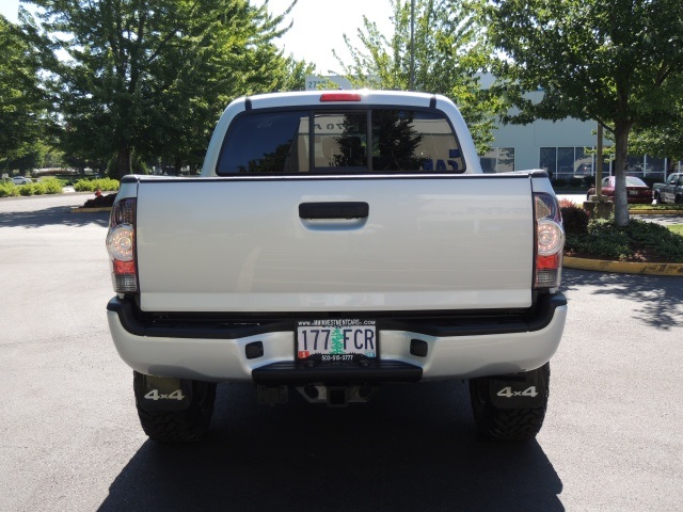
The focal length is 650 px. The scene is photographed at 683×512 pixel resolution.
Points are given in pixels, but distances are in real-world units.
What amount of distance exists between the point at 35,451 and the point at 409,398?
2.45 meters

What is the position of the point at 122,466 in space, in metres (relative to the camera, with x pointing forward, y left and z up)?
(3.56, 1.20, -1.15)

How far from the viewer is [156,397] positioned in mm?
3439

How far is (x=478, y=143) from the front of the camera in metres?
29.1

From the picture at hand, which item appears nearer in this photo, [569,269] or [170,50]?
[569,269]

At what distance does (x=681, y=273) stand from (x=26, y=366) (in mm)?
9598

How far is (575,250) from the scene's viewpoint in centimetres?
1216

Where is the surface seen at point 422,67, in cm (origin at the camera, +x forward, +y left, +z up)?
(2798, -346, 808)

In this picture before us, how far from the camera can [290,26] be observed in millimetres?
38250

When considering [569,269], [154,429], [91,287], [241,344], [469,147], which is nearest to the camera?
[241,344]

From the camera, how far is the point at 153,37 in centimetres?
2756

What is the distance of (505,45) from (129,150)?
19.6m

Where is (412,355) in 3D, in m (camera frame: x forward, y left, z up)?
(3.09, -0.34, -0.47)

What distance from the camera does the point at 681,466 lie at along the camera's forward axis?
11.4ft

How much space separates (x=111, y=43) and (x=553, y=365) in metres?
26.6

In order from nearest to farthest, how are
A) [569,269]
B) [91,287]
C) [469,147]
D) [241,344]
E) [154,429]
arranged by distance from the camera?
[241,344] → [154,429] → [469,147] → [91,287] → [569,269]

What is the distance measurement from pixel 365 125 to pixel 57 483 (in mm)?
2847

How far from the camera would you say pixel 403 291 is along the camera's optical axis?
3.05 meters

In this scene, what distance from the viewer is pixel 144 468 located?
139 inches

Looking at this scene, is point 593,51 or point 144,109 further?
point 144,109

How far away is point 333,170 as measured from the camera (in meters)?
4.40

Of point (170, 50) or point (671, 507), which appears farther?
point (170, 50)

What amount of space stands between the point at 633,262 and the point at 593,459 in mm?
8079
